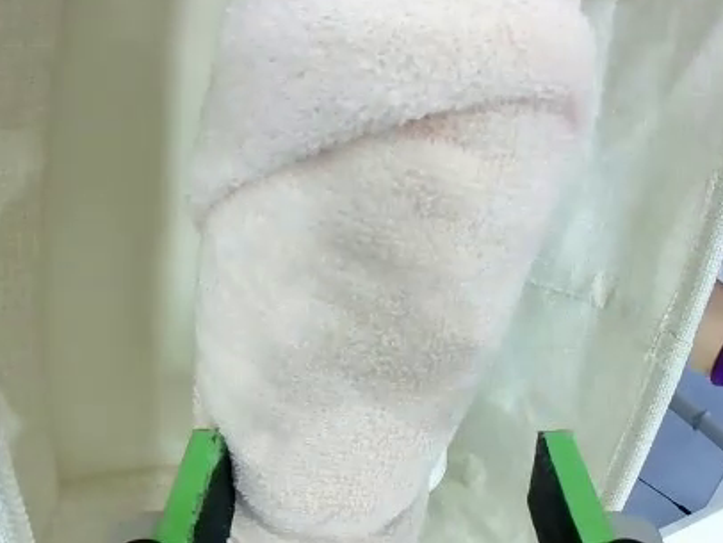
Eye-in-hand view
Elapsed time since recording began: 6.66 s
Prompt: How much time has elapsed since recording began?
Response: 6.66 seconds have elapsed since recording began.

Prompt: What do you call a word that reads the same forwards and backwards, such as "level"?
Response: A palindrome

Prompt: Of the two, the spot at pixel (x=556, y=266) and the cream-beige towel @ (x=376, y=219), which one is farther back?
Response: the spot at pixel (x=556, y=266)

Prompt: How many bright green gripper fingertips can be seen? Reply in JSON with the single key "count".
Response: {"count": 2}

Prompt: Not the pixel distance, the real one: how far is the spot at pixel (x=556, y=266) from the cream-beige towel @ (x=376, y=219)?
Response: roughly 16.3 centimetres

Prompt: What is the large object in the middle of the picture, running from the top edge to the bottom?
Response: A folded white towel

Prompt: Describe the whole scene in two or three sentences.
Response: A soft, whitish folded cloth lies inside a pale fabric-lined container, seen from close above. Two black gripper fingers with green faces reach in from the bottom edge. Beyond the container's rim on the right, a bit of someone's skin and a bluish-grey surface are visible.

